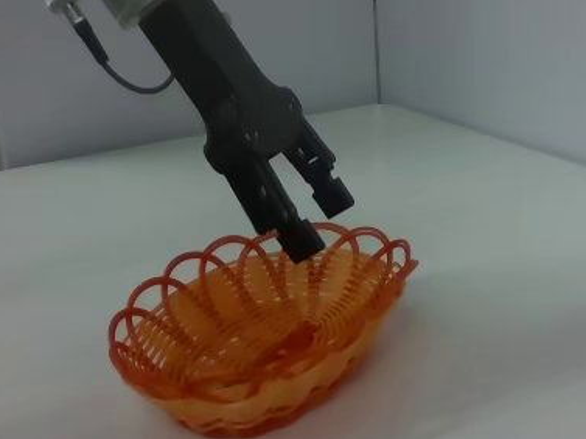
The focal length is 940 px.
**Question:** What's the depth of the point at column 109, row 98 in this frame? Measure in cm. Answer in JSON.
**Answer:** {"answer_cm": 90.9}

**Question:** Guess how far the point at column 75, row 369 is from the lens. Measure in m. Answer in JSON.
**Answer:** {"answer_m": 0.483}

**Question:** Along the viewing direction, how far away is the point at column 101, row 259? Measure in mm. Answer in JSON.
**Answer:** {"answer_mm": 633}

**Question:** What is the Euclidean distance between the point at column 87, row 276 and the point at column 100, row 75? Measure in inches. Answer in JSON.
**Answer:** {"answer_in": 13.6}

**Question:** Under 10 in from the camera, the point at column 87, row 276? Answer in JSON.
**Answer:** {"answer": false}

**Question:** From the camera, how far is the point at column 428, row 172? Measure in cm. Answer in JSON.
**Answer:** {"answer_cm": 76.6}

